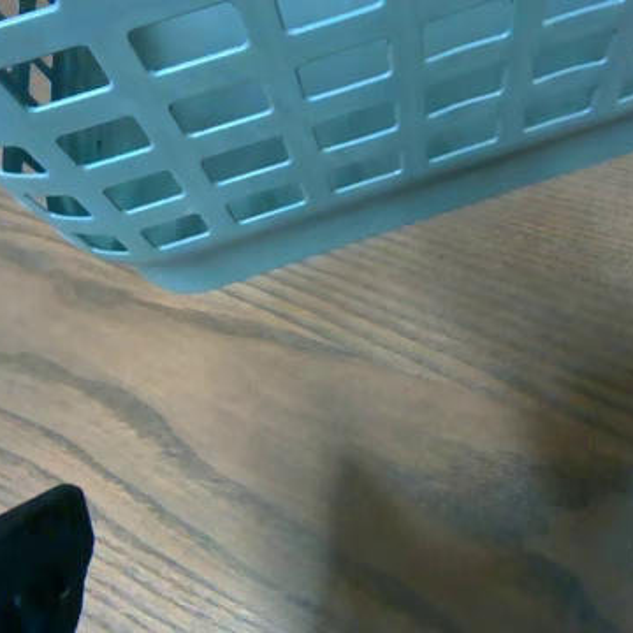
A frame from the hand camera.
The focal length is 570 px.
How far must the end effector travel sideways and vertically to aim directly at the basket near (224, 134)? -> Left: 3.9 cm / up: 4.8 cm
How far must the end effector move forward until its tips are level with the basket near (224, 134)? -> ~9.7 cm
